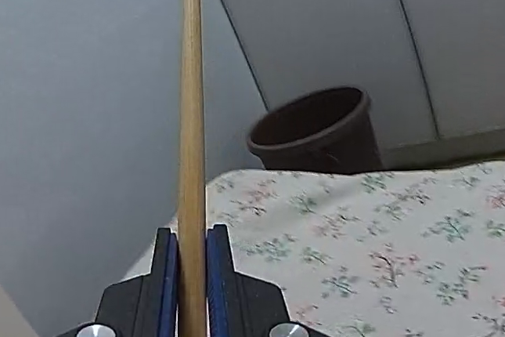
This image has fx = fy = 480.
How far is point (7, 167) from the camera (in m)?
0.599
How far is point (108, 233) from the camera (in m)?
0.721
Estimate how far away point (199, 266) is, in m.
0.112
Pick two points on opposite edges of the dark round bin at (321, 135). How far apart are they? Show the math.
Physical span ≈ 23.3 cm
Edge pixels: (248, 149), (371, 126)
Span in pixels = √((371 - 248)² + (149 - 126)²) = 125 px
